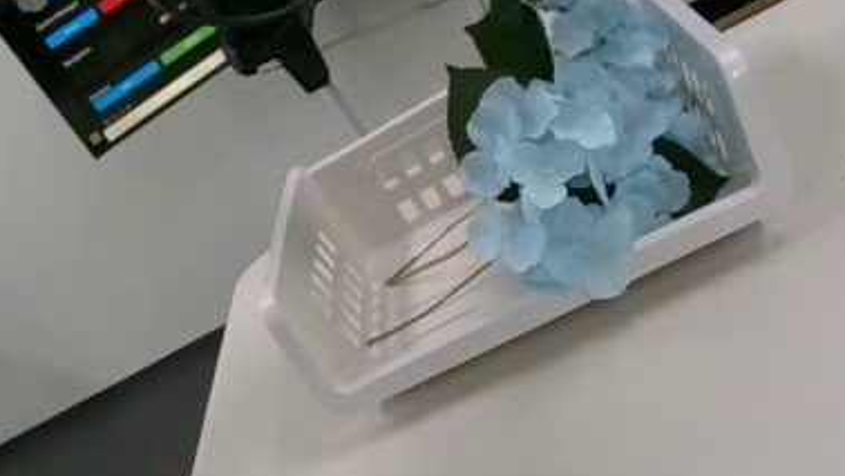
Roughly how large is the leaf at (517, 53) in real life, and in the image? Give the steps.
True size ≈ 5.1 cm
Endpoints: (496, 10), (530, 78)
Size in pixels = √((530 − 496)² + (78 − 10)²) = 76 px
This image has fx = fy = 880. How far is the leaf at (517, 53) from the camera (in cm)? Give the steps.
Distance from the camera = focal length × true size ÷ size in pixels = 880 × 5.1 ÷ 76 = 59.1 cm
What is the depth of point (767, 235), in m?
0.578
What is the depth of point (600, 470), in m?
0.501
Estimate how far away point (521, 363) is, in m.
0.620
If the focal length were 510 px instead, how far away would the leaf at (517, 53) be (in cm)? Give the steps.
Distance from the camera = focal length × true size ÷ size in pixels = 510 × 5.1 ÷ 76 = 34.2 cm
